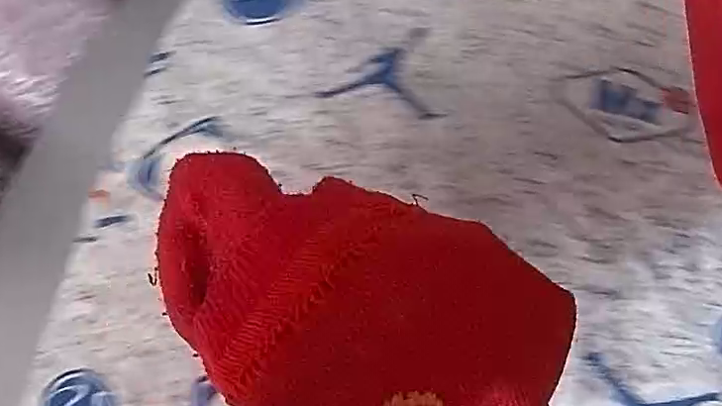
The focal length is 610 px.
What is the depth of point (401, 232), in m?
0.111
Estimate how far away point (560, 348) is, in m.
0.111
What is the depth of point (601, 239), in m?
0.195
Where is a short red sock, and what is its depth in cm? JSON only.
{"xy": [355, 365], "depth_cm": 10.2}
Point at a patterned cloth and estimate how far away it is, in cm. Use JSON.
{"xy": [473, 29], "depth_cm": 21.7}
